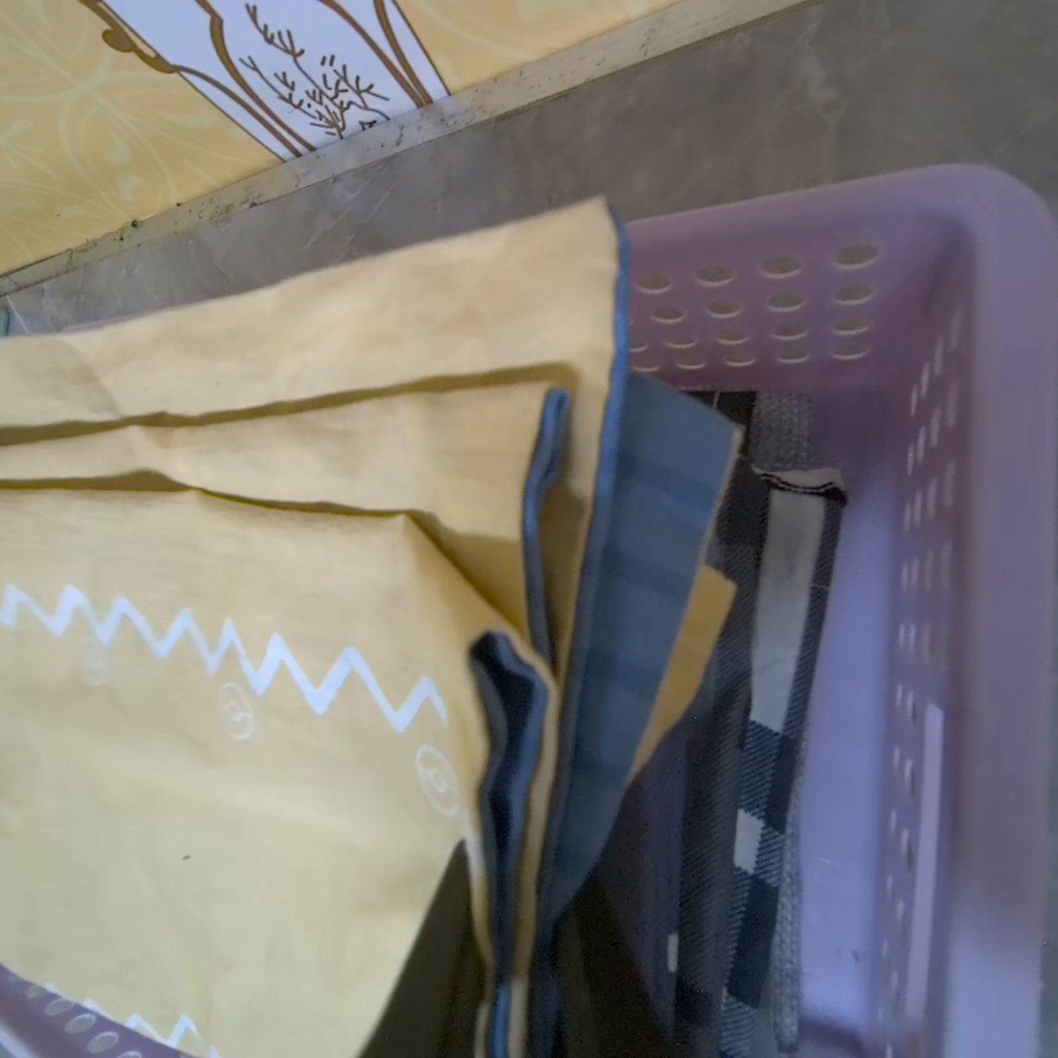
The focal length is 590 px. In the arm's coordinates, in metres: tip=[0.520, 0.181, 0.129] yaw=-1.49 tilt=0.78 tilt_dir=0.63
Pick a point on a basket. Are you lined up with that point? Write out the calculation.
Basket: pixel (871, 295)
Going straight down, the gripper lands at: (676, 754)
Error right in the picture ≈ 0.063 m
Error up in the picture ≈ 0.109 m
Picture right, in the arm's axes = (cos(yaw), sin(yaw)) = (cos(-1.49), sin(-1.49)) = (0.081, -0.997)
Picture up, in the arm's axes = (-sin(yaw), cos(yaw)) = (0.997, 0.081)
Move = error right × picture right + error up × picture up = 0.063 × (0.081, -0.997) + 0.109 × (0.997, 0.081) = (0.114, -0.054) m
Target = tip + move = (0.520, 0.181) + (0.114, -0.054) = (0.634, 0.127) m
Distance to move = √(0.114² + (-0.054)²) = 0.126 m
Lined up (within 0.02 m)? 0.126 ≥ 0.02, so no
